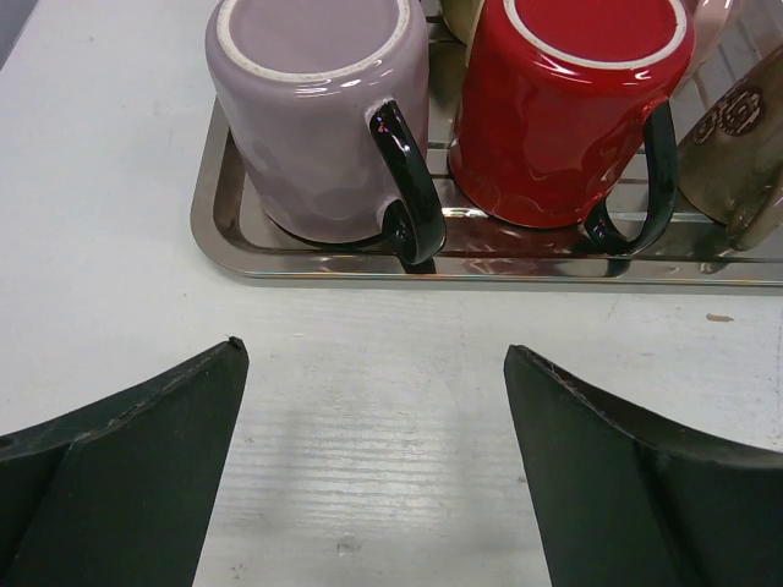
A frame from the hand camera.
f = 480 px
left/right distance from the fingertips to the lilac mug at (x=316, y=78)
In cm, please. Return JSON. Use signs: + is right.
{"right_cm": -2.0}
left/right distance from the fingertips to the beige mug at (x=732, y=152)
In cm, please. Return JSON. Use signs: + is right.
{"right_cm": 16.2}
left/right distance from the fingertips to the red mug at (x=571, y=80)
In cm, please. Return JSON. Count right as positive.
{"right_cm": 6.8}
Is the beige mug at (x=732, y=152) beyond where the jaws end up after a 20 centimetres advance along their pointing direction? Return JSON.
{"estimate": false}
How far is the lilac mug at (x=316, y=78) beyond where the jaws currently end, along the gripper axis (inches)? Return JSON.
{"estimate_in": 2.9}
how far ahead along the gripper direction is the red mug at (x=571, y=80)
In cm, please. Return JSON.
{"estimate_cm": 8.6}
